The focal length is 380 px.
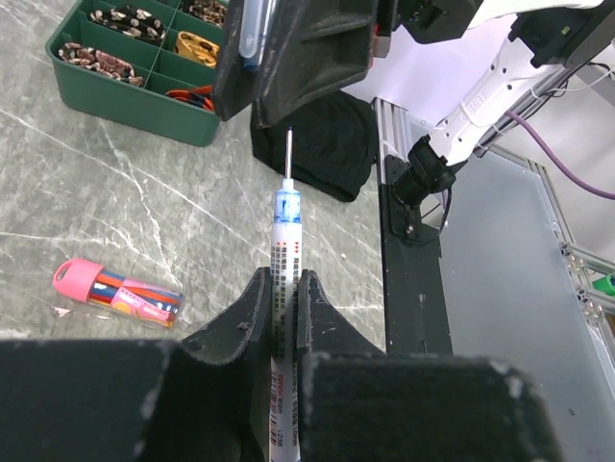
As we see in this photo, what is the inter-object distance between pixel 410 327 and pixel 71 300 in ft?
1.52

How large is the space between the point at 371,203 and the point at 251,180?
229mm

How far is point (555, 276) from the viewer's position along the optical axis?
2.704ft

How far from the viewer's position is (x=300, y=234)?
0.444 feet

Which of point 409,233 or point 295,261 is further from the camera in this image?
point 409,233

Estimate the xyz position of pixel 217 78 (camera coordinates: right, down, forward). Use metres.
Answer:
(-0.030, -0.053, 0.129)

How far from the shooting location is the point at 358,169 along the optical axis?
669mm

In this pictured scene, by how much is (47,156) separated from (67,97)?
94 mm

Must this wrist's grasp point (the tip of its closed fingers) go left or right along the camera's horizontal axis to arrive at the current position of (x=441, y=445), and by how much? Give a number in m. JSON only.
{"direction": "right", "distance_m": 0.016}

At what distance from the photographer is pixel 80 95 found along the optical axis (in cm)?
51.0

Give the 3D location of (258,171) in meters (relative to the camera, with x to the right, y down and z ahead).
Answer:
(-0.079, -0.101, 0.620)

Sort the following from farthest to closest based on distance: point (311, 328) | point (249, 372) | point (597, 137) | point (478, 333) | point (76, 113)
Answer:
point (597, 137), point (478, 333), point (76, 113), point (311, 328), point (249, 372)

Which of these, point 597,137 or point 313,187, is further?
point 597,137

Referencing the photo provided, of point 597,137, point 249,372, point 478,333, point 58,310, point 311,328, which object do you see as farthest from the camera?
point 597,137

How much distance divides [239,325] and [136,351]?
0.06m

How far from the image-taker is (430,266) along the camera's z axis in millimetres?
672

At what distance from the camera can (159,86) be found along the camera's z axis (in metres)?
0.55

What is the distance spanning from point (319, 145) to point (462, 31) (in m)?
0.39

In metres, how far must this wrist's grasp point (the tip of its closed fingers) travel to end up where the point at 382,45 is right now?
0.12

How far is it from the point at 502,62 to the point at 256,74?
1.462 feet

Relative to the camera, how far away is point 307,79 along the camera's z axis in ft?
0.50

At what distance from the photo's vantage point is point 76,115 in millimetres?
532

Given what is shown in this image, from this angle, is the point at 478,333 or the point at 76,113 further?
the point at 478,333

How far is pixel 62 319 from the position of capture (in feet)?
1.31

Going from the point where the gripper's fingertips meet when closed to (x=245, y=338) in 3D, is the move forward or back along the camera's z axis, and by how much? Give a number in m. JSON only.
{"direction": "back", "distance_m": 0.068}

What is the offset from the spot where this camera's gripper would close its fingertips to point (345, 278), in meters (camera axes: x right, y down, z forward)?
(0.067, 0.052, 0.435)

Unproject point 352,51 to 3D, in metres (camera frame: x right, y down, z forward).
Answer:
(0.021, -0.085, 0.174)
